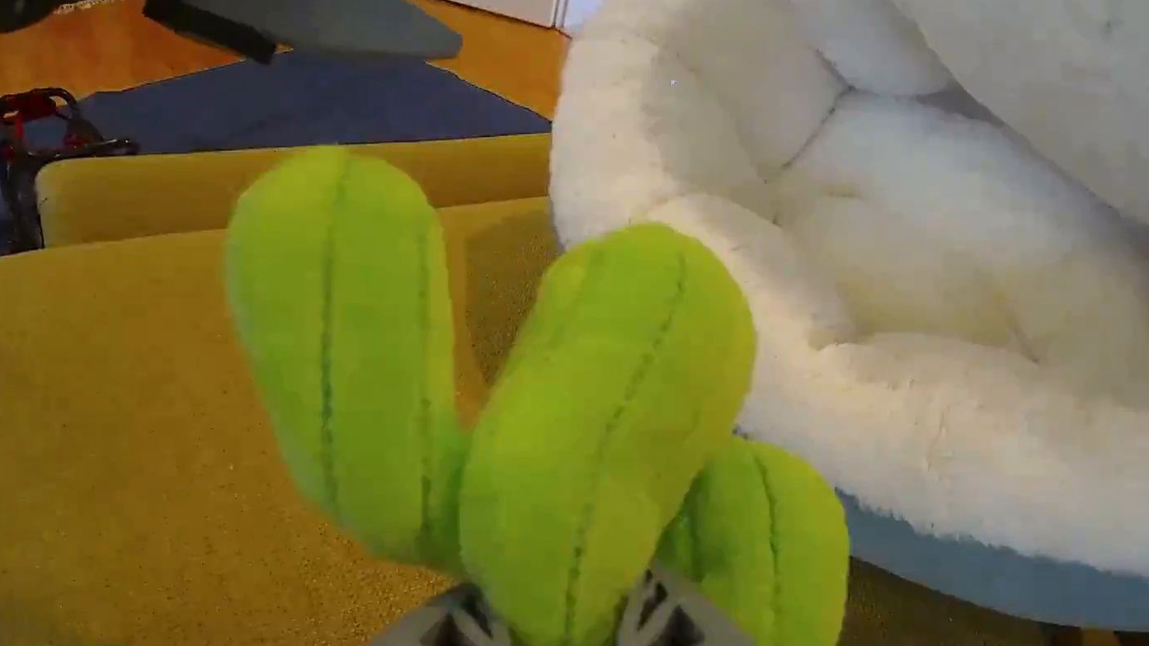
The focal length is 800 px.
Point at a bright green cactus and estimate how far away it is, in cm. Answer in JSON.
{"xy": [604, 464], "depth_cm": 9.9}
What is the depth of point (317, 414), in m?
0.10
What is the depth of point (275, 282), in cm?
9.9
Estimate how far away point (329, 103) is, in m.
2.32
